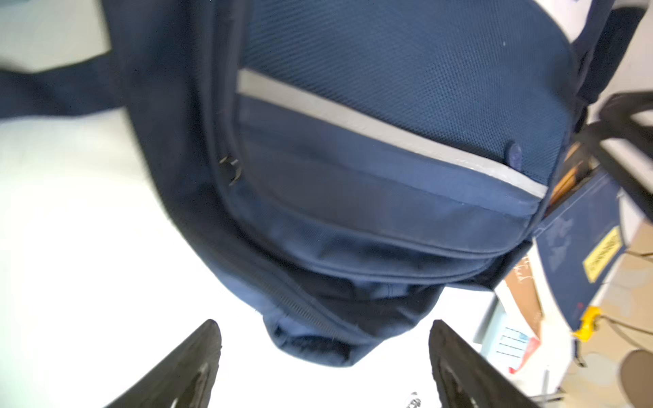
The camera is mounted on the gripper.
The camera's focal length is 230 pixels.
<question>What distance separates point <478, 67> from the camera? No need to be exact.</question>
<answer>~14cm</answer>
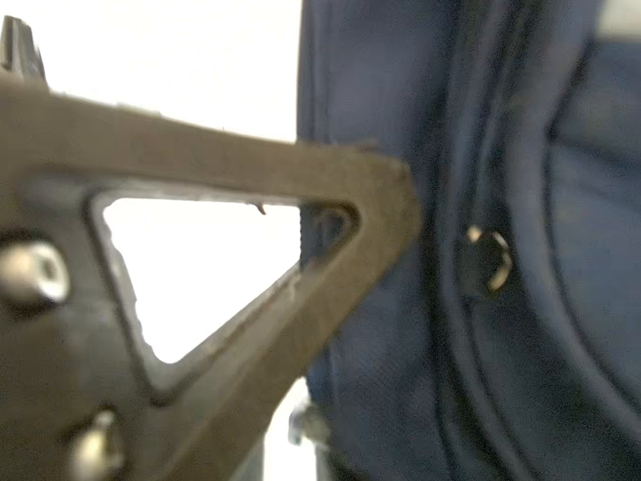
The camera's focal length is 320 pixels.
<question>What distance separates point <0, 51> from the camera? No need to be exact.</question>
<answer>~22cm</answer>
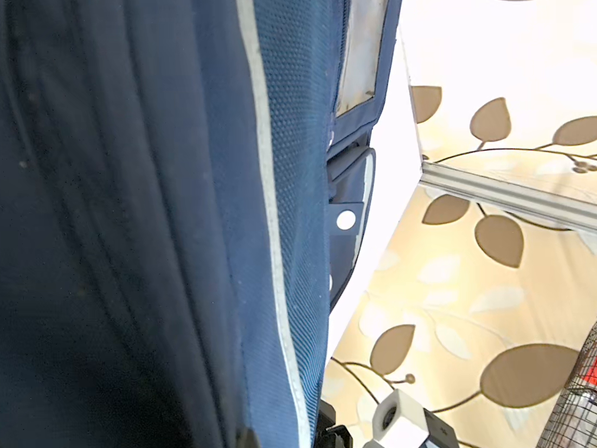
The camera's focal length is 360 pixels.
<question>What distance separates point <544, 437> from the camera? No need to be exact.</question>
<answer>~57cm</answer>
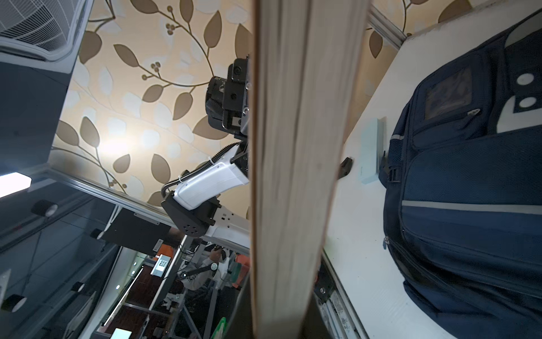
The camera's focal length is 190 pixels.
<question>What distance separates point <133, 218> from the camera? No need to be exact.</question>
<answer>~88cm</answer>
